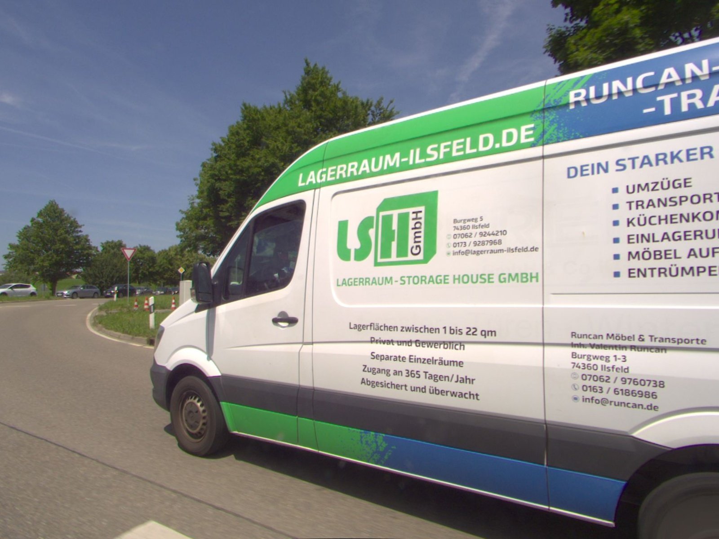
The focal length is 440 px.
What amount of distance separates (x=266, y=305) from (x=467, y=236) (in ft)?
5.36

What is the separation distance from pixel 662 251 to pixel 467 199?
984mm

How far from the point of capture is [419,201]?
277 centimetres

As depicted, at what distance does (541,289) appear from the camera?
234 centimetres

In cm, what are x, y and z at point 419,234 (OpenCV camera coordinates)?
(37, -21, 275)

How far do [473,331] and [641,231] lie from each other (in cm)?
92

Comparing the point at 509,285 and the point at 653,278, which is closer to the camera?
the point at 653,278

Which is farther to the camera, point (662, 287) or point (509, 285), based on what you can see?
point (509, 285)

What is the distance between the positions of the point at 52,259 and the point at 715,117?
194 feet

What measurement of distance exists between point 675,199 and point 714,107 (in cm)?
42

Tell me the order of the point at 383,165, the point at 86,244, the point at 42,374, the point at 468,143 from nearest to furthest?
the point at 468,143 → the point at 383,165 → the point at 42,374 → the point at 86,244

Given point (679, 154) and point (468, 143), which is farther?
point (468, 143)

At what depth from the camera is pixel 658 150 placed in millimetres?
2159

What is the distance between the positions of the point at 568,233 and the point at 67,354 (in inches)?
408

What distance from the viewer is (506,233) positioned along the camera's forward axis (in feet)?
7.98

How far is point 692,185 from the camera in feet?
6.78

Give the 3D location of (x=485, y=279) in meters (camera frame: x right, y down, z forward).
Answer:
(0.70, 0.06, 2.49)

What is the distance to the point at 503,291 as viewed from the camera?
243cm

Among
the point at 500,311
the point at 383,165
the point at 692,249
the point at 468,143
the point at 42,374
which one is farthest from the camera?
the point at 42,374

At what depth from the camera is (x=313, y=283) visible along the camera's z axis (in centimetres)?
339

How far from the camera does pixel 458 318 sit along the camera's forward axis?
2530mm

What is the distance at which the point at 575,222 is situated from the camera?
2288mm

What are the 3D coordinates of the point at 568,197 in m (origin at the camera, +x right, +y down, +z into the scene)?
(1.08, -0.36, 2.34)
